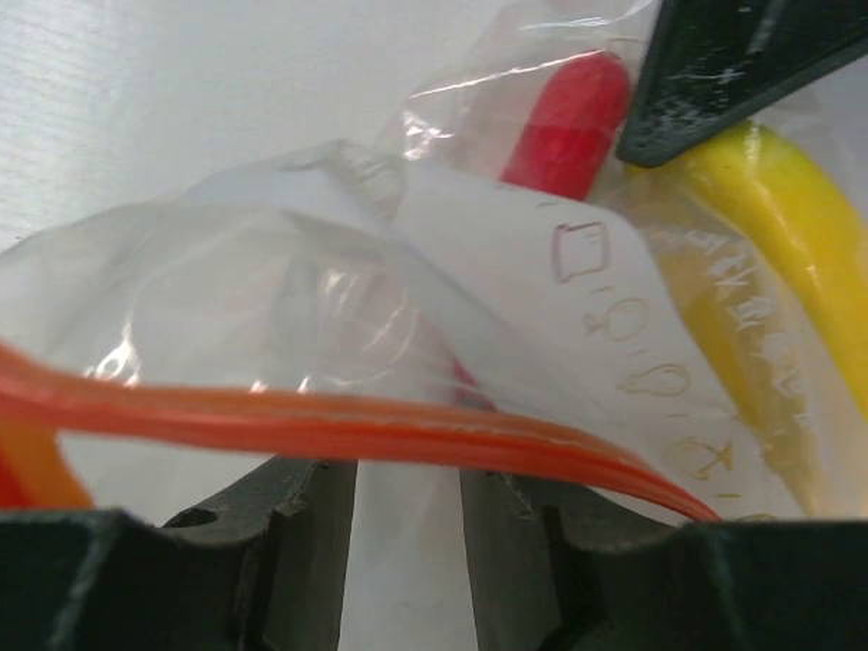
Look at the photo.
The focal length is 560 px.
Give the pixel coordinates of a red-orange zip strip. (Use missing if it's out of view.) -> <309, 415>
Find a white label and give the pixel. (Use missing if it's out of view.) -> <594, 317>
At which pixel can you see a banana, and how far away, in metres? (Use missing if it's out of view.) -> <789, 245>, 0.155 m
